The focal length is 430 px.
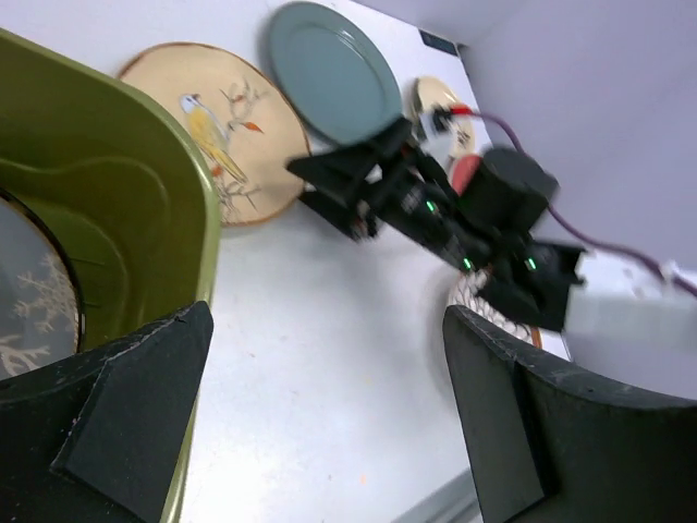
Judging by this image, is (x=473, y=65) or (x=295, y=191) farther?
(x=473, y=65)

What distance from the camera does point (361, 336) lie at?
0.484 metres

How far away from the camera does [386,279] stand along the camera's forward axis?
0.533 meters

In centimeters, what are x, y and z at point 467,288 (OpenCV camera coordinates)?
(18.1, 3.2, 60.6)

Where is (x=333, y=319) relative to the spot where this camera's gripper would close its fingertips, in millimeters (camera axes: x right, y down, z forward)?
(-2, 42, 318)

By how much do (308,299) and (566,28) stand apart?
2.265 feet

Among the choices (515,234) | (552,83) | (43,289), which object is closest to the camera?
(43,289)

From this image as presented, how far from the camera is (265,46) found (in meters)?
0.528

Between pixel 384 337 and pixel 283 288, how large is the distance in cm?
14.1

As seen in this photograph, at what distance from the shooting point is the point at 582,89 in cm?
74.0

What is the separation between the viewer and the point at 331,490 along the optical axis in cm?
40.7

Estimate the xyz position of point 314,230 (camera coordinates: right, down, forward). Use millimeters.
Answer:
(-30, -40, 488)

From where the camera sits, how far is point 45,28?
0.374 metres

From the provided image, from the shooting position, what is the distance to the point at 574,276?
0.355m

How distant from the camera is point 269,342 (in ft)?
1.361

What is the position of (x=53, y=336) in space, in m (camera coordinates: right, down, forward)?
(-0.181, 0.044, 0.267)

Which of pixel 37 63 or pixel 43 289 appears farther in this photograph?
pixel 43 289

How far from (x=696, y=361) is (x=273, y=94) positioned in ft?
2.470

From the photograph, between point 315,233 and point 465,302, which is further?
point 465,302

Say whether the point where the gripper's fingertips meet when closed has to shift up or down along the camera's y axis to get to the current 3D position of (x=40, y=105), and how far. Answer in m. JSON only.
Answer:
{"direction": "up", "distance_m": 0.103}

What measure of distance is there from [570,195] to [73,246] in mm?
780

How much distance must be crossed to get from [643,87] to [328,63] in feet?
1.667

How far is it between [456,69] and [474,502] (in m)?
0.734

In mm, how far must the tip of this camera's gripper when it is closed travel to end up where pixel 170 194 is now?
156

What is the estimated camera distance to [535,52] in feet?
2.593

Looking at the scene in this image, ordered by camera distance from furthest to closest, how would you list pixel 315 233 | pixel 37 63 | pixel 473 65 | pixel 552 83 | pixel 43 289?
pixel 473 65
pixel 552 83
pixel 315 233
pixel 43 289
pixel 37 63

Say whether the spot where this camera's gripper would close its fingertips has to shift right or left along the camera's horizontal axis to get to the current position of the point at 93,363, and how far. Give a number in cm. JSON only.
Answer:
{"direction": "left", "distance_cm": 4.7}
